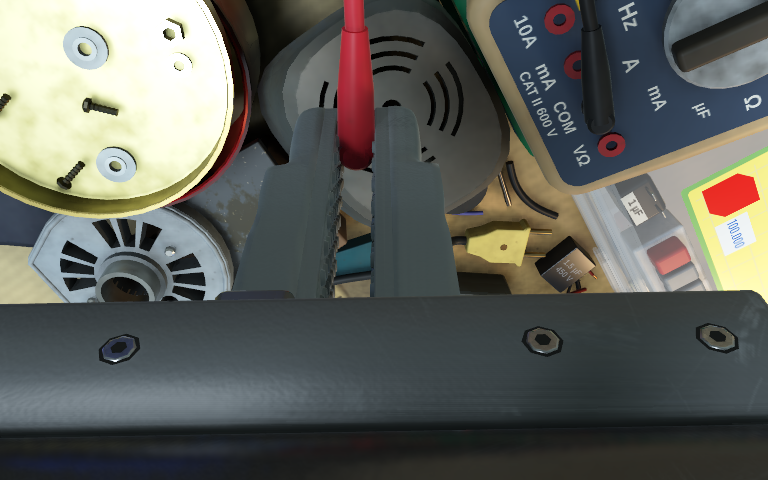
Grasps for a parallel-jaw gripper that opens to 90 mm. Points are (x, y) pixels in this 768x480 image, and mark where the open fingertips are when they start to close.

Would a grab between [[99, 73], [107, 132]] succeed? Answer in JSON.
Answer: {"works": true}

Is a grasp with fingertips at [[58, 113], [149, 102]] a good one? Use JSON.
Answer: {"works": true}

